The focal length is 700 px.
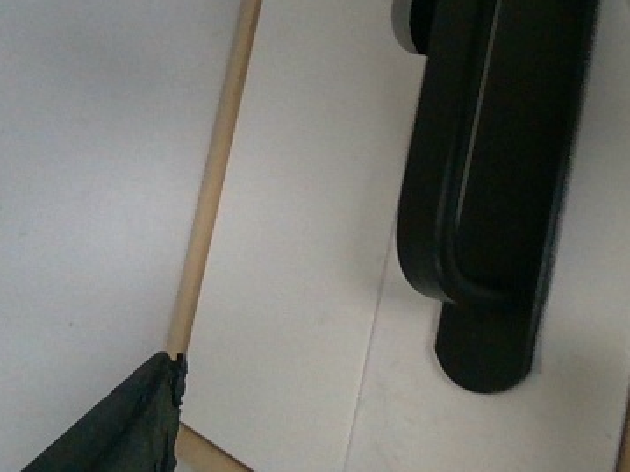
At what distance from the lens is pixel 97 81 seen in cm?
26.5

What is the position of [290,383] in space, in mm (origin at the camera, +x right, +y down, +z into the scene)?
(-7, 46, 226)

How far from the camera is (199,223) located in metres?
0.291

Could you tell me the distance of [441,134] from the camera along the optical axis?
15.0 centimetres

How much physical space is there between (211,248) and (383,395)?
11.4 cm

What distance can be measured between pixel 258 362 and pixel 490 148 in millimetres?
123

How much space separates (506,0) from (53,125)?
0.570 ft

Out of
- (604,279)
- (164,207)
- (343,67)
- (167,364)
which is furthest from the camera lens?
(164,207)

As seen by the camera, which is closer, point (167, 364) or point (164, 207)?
point (167, 364)

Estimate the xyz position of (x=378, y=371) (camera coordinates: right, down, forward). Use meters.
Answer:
(0.018, 0.037, 0.194)

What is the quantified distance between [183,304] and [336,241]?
9.6cm

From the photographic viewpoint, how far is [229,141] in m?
0.284

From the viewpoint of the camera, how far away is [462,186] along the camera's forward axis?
0.489ft

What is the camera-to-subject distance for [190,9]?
284 millimetres

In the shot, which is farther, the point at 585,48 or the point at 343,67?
the point at 343,67

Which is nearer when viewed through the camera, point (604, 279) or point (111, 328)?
point (604, 279)

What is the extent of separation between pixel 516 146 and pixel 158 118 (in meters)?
0.168

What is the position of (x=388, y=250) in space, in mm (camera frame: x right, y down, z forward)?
(21, 4, 198)

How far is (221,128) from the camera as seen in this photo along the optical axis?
289 millimetres

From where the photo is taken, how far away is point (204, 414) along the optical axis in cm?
26.3

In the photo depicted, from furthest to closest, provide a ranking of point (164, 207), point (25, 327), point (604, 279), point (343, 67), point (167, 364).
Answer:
point (164, 207) > point (25, 327) > point (343, 67) > point (604, 279) > point (167, 364)

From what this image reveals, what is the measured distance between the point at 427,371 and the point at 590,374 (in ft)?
0.153

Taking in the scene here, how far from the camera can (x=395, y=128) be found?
0.204 m
